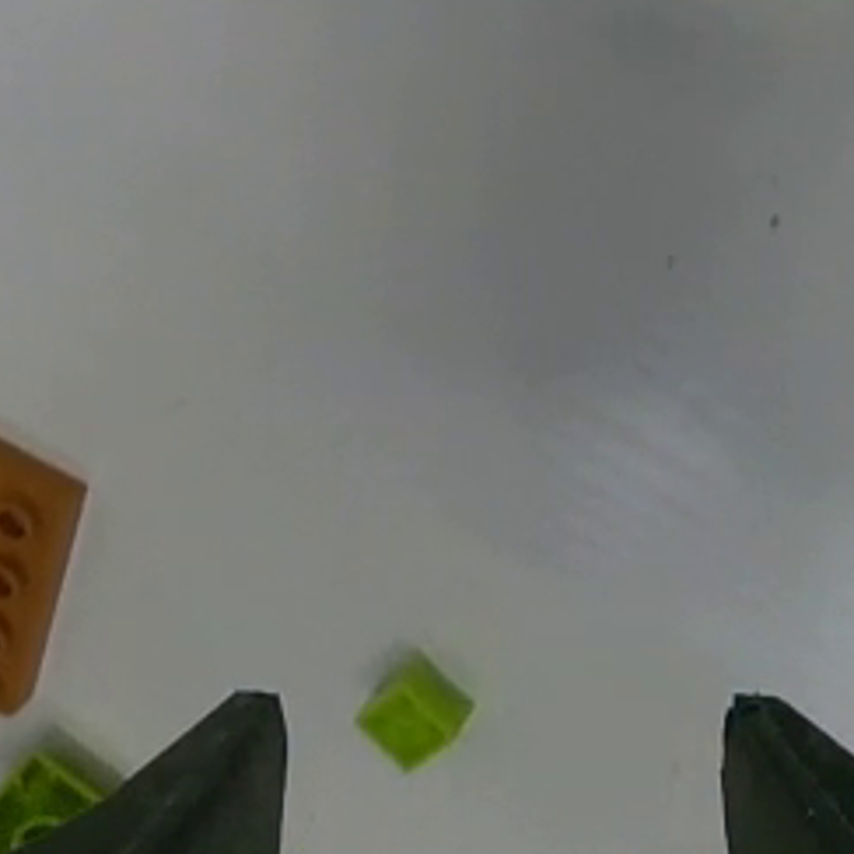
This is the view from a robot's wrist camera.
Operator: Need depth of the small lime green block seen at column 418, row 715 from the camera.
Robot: about 27.7 centimeters
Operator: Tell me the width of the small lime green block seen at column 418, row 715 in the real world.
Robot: about 2.0 centimeters
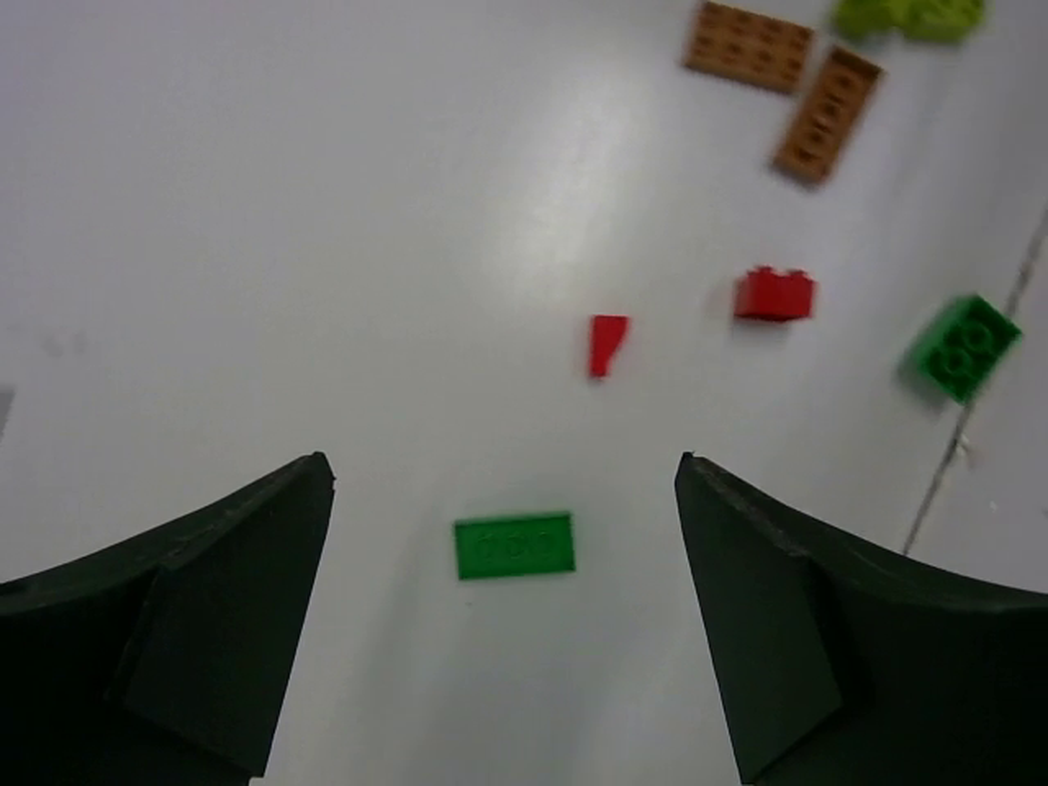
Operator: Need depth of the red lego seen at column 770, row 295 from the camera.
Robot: about 31.3 centimeters
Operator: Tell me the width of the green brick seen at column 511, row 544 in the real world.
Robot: about 3.3 centimeters
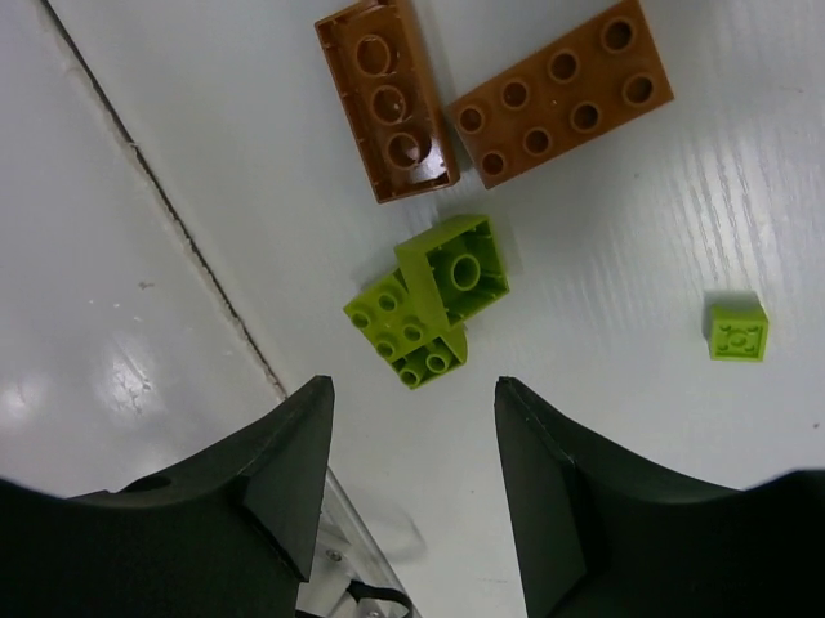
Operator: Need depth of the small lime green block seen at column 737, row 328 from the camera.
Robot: about 17.1 centimeters
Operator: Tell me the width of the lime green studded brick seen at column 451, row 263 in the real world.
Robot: about 3.5 centimeters
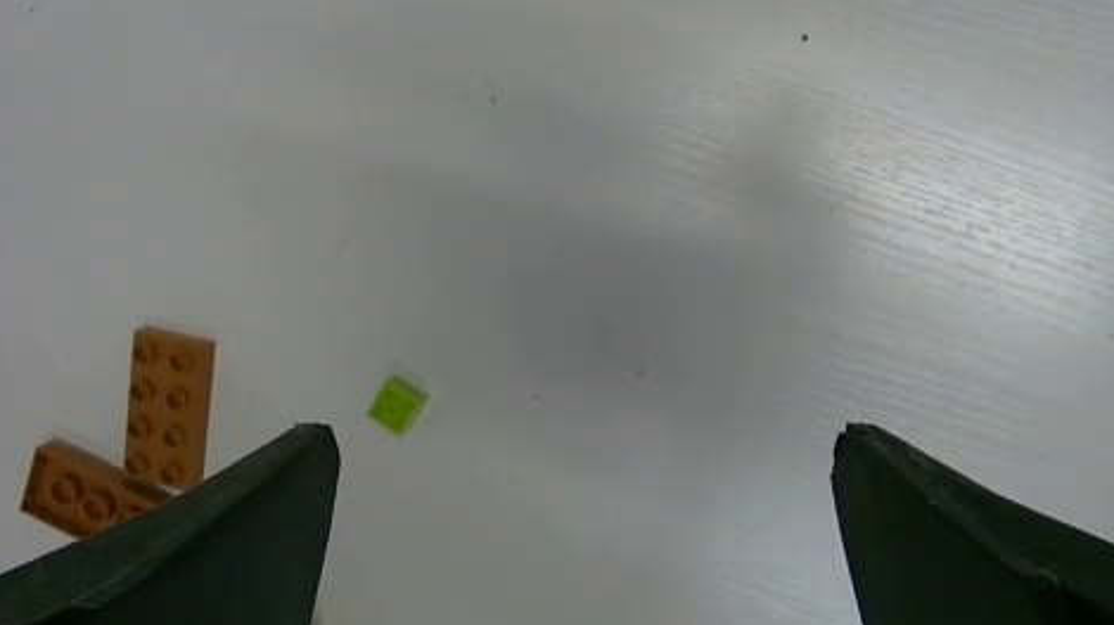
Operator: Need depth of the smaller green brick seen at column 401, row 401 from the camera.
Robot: about 35.7 centimeters
